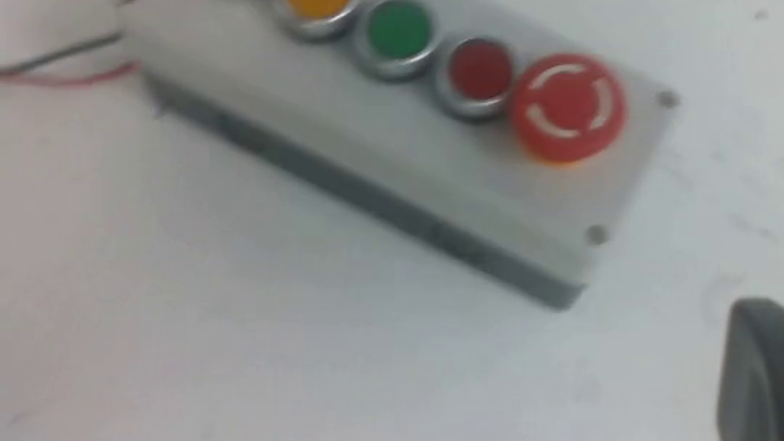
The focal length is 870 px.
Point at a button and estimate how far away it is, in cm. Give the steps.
Pixel: (569, 102)
Edges: (514, 128), (620, 85)
Apparent span = √((620 - 514)² + (128 - 85)²) = 114 px
Real span ≈ 4.1 cm
Depth = focal length × real span / apparent span = 870 × 4.1 / 114 = 31.3 cm
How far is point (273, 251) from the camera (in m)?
0.354
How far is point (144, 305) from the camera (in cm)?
34.3
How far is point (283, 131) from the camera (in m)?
0.330
